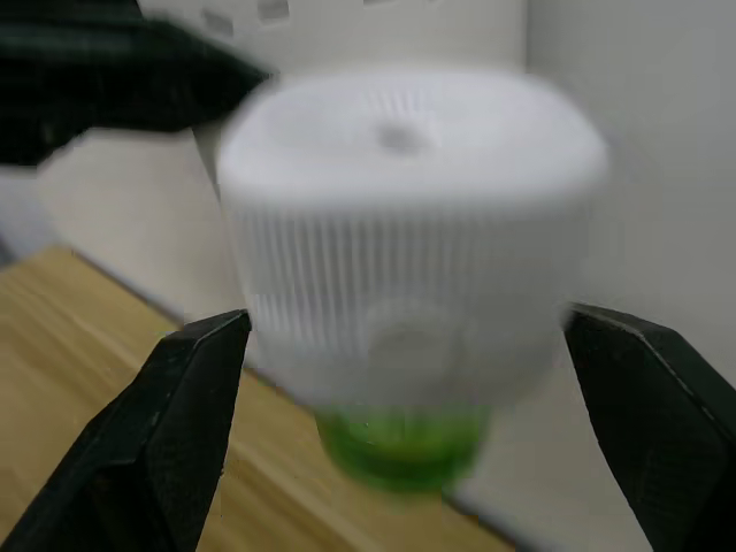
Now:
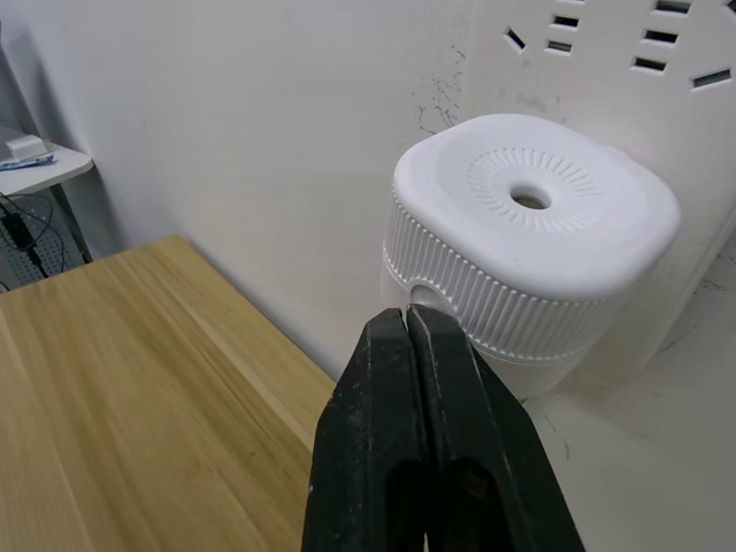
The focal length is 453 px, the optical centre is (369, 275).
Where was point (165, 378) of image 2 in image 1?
[56, 391]
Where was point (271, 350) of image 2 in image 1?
hidden
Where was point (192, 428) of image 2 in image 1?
hidden
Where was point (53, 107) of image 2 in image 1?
out of view
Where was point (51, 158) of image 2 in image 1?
out of view
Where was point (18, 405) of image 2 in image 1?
out of view
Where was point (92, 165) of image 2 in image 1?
out of view
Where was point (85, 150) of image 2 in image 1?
out of view
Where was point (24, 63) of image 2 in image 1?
out of view
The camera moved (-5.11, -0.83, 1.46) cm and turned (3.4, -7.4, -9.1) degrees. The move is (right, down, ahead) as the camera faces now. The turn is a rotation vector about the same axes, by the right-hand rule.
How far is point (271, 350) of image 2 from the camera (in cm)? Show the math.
In image 1: hidden, so can't triangulate
Estimated depth ≈ 42.1 cm
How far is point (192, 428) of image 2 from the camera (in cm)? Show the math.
In image 1: hidden, so can't triangulate
Estimated depth ≈ 34.9 cm
